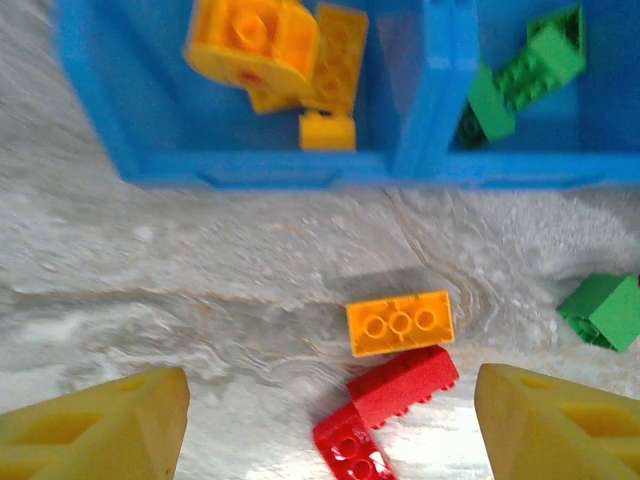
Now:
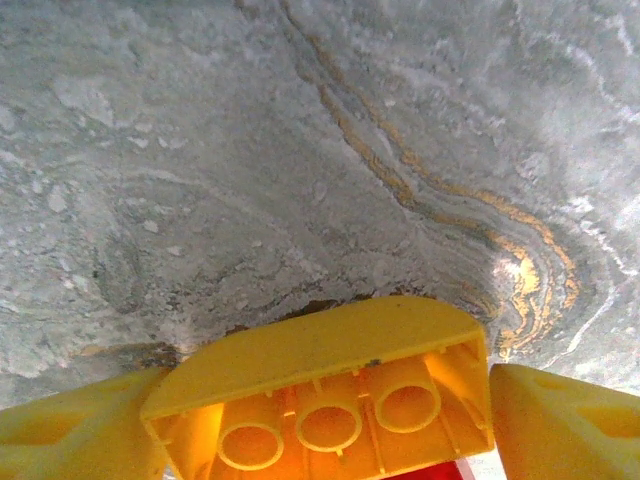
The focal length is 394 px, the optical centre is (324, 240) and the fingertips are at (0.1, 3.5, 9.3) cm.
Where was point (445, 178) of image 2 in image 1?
[436, 256]
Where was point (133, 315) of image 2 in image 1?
[330, 290]
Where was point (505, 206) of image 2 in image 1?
[455, 268]
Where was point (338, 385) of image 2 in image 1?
[404, 305]
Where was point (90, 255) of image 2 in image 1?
[324, 266]
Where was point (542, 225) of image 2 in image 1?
[468, 276]
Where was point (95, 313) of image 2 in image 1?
[318, 288]
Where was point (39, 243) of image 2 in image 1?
[309, 259]
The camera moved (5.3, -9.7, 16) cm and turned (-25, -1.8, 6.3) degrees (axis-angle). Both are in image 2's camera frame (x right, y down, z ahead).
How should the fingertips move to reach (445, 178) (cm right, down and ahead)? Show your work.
Same point in image 1: (436, 256)
Lens distortion: small
Corrected for the turn = (436, 256) rotated by (25, 1.8, -6.3) degrees = (452, 60)
Parallax in y = 60 - 178 = -118 px
Pixels from centre = 60 - 240 = -180 px
Depth = (focal length * move down - pixels from centre * move ahead) / parallax = (394 * (-9.7) - (-180) * 16) / (-118) = (-3821.8 - (-2880)) / (-118) = -941.8 / (-118) = 8.0 cm
Right of the camera = (x - centre x) * depth / focal length = (445 - 324) * 8.0 / 394 = 2.5 cm
Down from the camera = (y - centre y) * depth / focal length = (178 - 240) * 8.0 / 394 = -1.3 cm
From the fingertips = (right, down, depth) - fingertips = (2.5, -1.3, 8.0) - (0.1, 3.5, 9.3) = (2.4, -4.8, -1.3) cm
If I closed now, would that point be between the fingertips? no
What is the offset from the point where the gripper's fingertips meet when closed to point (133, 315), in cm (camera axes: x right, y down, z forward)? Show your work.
Same point in image 1: (330, 290)
Lens distortion: small
Corrected for the turn = (330, 290) rotated by (25, 1.8, -6.3) degrees = (339, 112)
Parallax in x = 339 - 133 = 206 px
Pixels from centre = 339 - 324 = 15 px
Depth = (focal length * move right - pixels from centre * move ahead) / parallax = (394 * 5.3 - 15 * 16) / 206 = (2088.2 - 240) / 206 = 1848.2 / 206 = 9.0 cm
Right of the camera = (x - centre x) * depth / focal length = (133 - 324) * 9.0 / 394 = -4.4 cm
Down from the camera = (y - centre y) * depth / focal length = (315 - 240) * 9.0 / 394 = 1.7 cm
From the fingertips = (right, down, depth) - fingertips = (-4.4, 1.7, 9.0) - (0.1, 3.5, 9.3) = (-4.5, -1.8, -0.3) cm
If I closed now, would that point be between the fingertips? maybe
